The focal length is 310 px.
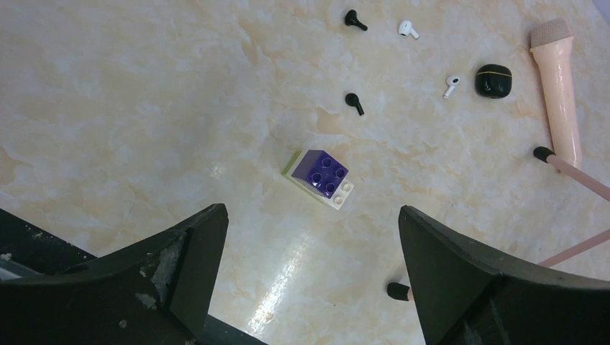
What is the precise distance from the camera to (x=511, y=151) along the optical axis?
45.8 centimetres

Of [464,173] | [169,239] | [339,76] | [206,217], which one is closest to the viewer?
[169,239]

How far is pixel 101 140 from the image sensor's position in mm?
284

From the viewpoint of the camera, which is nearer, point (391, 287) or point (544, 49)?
point (391, 287)

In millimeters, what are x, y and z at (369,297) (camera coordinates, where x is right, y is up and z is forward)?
(73, -154, 382)

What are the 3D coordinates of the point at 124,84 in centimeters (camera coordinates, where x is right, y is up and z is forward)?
(-17.4, 8.3, 28.9)

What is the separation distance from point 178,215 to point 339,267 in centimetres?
18.9

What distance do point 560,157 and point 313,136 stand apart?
0.401 metres

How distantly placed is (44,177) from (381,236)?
0.350 m

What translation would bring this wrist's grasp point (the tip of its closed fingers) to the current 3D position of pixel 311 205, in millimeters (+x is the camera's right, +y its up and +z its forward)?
(1, -18, 204)

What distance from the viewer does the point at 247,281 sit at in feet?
1.089

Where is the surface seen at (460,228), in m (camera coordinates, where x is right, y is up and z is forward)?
(0.209, -0.078, 0.428)

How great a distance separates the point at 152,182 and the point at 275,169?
121 millimetres

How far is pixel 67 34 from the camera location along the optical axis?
0.895ft

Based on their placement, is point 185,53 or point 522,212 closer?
point 185,53

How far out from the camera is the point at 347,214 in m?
0.370

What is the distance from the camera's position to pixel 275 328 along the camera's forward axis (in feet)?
1.126

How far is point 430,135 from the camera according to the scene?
407mm

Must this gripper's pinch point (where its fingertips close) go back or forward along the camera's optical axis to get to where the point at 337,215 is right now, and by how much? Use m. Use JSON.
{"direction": "forward", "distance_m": 0.216}

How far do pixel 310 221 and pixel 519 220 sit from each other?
0.338m

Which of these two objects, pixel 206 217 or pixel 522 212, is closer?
pixel 206 217

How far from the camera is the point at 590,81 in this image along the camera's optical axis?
516mm

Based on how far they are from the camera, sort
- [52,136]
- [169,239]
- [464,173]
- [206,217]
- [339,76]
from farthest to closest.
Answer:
1. [464,173]
2. [339,76]
3. [52,136]
4. [206,217]
5. [169,239]

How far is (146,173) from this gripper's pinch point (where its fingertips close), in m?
0.216

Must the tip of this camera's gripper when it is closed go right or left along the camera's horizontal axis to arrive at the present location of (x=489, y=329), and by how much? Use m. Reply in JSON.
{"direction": "right", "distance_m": 0.043}

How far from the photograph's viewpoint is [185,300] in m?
0.102

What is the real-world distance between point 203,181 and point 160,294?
23.9 cm
